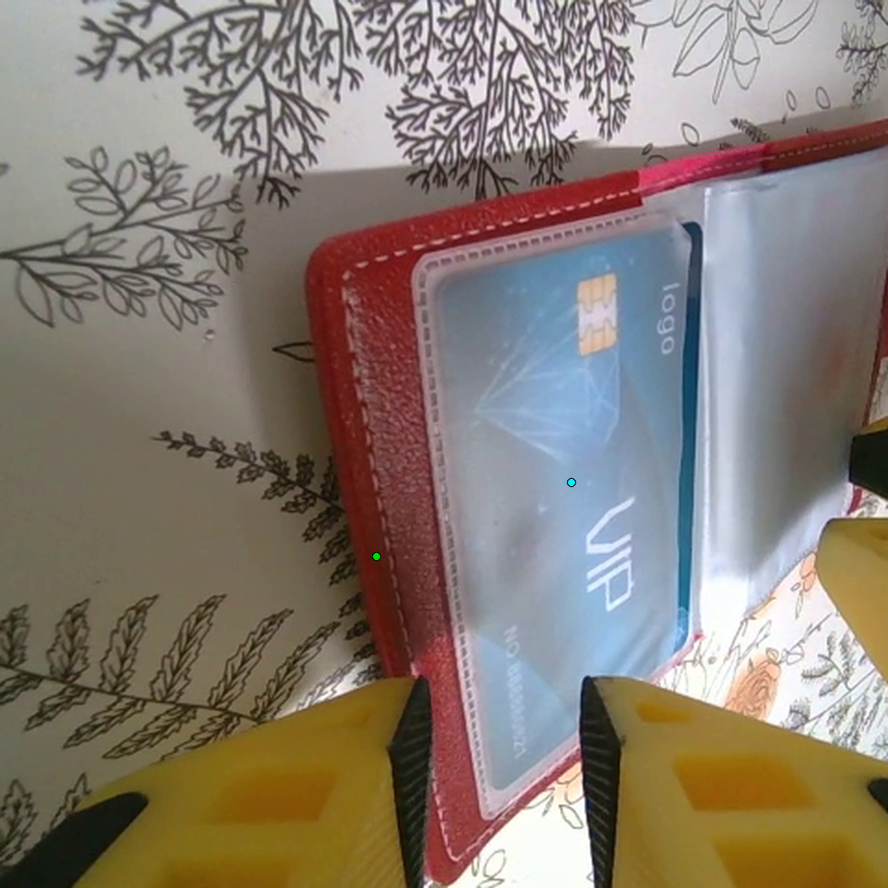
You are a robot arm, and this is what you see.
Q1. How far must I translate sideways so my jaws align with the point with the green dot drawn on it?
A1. left: 16mm

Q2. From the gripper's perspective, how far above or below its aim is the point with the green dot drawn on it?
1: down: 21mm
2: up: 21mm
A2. 2: up: 21mm

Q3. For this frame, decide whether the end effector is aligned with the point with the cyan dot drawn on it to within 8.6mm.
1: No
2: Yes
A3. 1: No

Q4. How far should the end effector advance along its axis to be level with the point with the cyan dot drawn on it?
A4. 27mm

